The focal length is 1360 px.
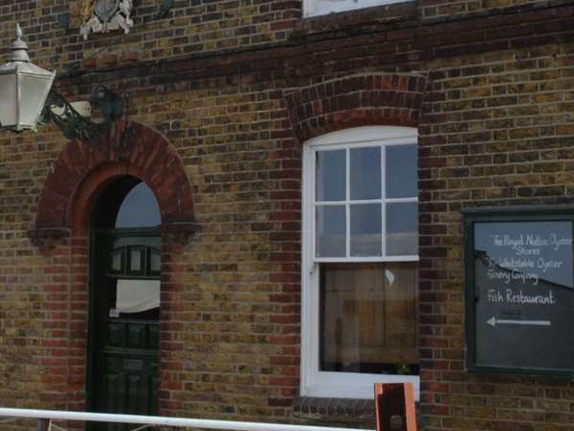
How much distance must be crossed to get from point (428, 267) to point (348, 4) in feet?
6.96

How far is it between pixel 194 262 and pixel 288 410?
139cm

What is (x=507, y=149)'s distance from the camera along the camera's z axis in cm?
905

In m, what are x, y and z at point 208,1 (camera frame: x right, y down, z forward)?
(-0.62, -1.69, 10.62)

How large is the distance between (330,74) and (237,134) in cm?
92

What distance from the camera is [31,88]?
9.92 meters

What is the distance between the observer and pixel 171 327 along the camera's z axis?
10.6 metres

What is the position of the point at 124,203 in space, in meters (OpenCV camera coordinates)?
(-1.38, -0.10, 11.47)

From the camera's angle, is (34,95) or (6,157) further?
(6,157)

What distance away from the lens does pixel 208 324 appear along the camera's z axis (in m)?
10.4

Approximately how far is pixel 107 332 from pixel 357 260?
2.67m

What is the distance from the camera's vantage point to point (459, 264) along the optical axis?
30.1 ft

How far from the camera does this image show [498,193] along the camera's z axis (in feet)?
29.7

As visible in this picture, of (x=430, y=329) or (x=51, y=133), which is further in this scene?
(x=51, y=133)

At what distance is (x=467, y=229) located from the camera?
9.06 meters

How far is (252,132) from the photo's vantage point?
1024cm

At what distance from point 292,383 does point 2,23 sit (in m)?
4.41

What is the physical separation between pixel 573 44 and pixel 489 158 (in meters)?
0.91

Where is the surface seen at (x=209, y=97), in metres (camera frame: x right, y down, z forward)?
(-0.60, -0.91, 10.51)

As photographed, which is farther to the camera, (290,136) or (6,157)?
(6,157)

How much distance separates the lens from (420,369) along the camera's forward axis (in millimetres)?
9360
